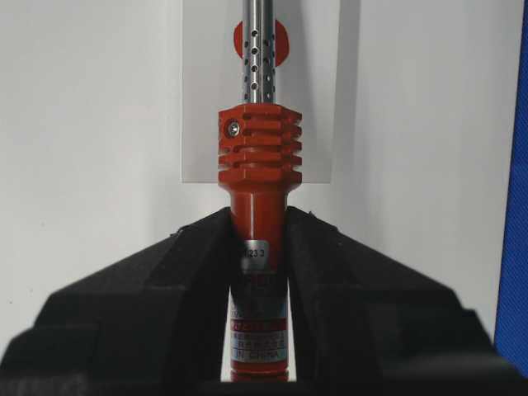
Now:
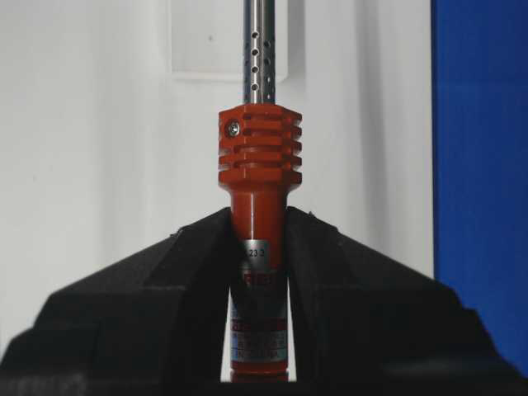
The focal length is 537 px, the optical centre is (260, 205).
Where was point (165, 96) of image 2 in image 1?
[173, 198]
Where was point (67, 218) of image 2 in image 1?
hidden
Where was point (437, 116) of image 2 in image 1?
[512, 208]
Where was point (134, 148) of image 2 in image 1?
hidden
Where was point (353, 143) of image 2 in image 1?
[405, 249]
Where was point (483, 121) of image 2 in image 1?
out of view
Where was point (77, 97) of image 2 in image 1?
[62, 202]
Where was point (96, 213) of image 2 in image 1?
hidden
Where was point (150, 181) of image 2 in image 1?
hidden
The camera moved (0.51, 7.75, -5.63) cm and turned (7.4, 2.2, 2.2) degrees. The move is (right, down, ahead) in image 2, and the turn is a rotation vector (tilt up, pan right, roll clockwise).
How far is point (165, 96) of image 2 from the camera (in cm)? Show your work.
Match in image 1: (173, 198)
Lens distortion: small
With the camera's turn undone = (173, 198) rotated by (-7.4, -2.2, -2.2) degrees = (152, 272)
Shift in y = 272 − 96 = 176 px
Pixels from centre = 272 − 205 = 67 px
Depth = (focal length × move down − pixels from centre × move ahead) / shift = (537 × 7.75 − 67 × (-5.63)) / 176 = (4161.75 − (-377.21)) / 176 = 4538.96 / 176 = 25.8 cm
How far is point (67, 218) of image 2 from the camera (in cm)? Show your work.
Match in image 1: hidden, so can't triangulate
Depth ≈ 25.1 cm
